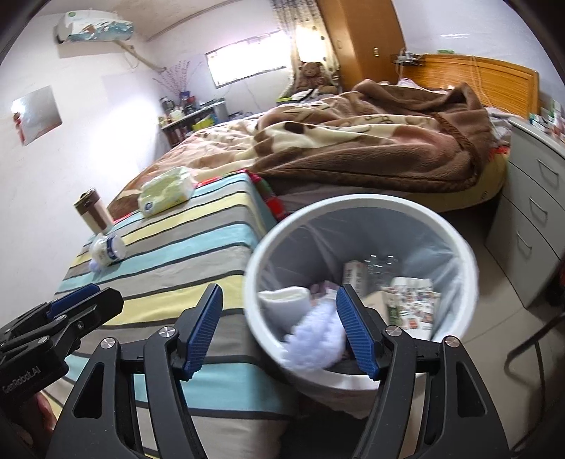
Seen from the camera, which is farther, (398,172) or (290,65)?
(290,65)

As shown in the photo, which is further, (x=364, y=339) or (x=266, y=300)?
(x=266, y=300)

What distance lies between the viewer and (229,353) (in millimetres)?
167

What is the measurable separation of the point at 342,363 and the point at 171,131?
2756 millimetres

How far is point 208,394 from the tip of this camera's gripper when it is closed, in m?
0.114

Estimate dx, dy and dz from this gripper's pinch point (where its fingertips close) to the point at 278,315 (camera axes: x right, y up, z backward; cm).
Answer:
(0.0, -3.8, -6.1)

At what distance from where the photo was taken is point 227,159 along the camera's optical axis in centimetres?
76.3

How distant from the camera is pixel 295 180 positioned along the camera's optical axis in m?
0.518

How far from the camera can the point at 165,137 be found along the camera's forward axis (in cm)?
215.2

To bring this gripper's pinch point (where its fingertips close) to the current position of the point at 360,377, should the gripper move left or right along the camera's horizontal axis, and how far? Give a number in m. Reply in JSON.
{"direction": "right", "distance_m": 0.056}

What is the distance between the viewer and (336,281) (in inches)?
13.46

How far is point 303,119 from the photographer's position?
808mm

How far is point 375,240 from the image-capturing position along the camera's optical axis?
286mm

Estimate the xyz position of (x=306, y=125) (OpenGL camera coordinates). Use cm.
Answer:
(10.1, 37.7, -68.7)

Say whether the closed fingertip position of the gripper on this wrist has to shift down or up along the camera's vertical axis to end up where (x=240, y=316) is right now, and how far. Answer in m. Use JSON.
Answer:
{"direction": "down", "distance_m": 0.042}

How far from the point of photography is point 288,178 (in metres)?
0.518

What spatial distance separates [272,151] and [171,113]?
7.284 feet

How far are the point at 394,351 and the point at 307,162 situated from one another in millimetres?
498

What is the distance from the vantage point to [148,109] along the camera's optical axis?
1.832 m

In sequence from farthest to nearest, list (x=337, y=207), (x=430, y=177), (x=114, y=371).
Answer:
1. (x=430, y=177)
2. (x=337, y=207)
3. (x=114, y=371)

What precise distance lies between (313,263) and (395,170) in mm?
351

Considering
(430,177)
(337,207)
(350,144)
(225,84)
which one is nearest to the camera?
(337,207)

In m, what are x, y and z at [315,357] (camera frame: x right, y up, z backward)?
(0.025, -0.081, -0.124)

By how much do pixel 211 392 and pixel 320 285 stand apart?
209 millimetres

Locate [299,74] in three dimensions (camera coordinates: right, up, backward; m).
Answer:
(0.258, 1.819, -1.980)

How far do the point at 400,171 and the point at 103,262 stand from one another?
69.9 cm

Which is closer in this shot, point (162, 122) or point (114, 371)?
point (114, 371)
